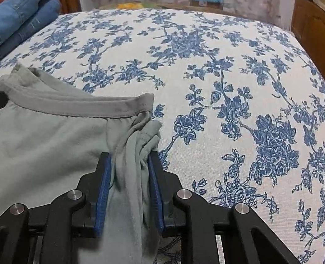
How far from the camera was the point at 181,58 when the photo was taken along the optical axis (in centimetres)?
21.4

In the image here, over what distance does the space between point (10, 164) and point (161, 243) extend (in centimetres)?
12.8

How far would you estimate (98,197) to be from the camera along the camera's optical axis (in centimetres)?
7.8

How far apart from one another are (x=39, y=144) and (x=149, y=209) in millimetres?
100

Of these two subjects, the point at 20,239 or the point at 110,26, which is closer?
the point at 20,239

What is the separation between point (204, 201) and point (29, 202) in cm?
11.1

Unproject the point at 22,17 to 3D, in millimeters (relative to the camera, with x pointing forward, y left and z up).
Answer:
(241, 261, 217)

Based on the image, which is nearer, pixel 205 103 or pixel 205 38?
pixel 205 103

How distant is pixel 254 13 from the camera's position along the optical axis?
1.534 m

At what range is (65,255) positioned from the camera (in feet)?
0.146

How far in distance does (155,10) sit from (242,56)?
0.213 metres

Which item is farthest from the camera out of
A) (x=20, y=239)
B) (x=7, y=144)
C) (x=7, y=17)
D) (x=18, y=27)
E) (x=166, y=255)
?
(x=18, y=27)

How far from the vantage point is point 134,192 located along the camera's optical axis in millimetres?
107

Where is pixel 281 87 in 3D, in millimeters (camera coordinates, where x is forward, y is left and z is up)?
(184, -138, 44)

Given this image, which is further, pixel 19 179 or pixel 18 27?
pixel 18 27

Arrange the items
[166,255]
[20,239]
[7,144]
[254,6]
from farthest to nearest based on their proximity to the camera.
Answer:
[254,6], [7,144], [166,255], [20,239]

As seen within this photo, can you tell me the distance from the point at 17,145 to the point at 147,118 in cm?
11.5

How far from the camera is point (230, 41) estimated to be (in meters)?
0.245

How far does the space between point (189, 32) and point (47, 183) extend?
0.267 metres

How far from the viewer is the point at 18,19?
0.764 feet

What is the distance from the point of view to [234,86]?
0.599 ft

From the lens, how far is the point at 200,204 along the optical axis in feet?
0.255

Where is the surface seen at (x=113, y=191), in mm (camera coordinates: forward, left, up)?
(110, 28, -37)
